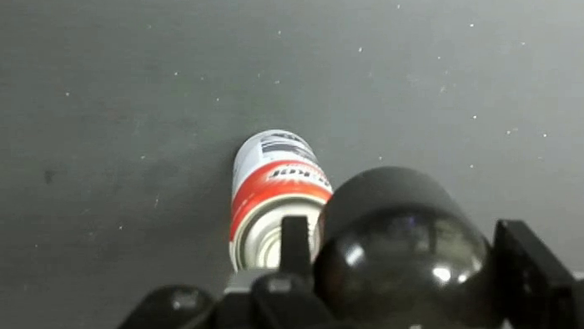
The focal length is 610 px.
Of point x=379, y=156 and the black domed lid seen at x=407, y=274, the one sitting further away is point x=379, y=156.
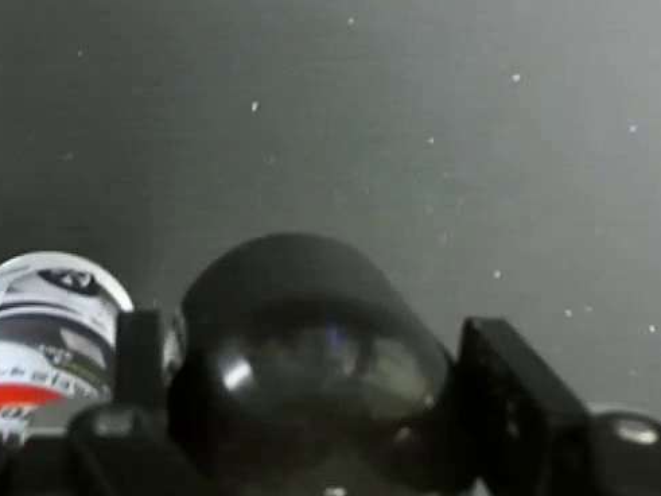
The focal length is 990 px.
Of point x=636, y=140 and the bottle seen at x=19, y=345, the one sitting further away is point x=636, y=140.
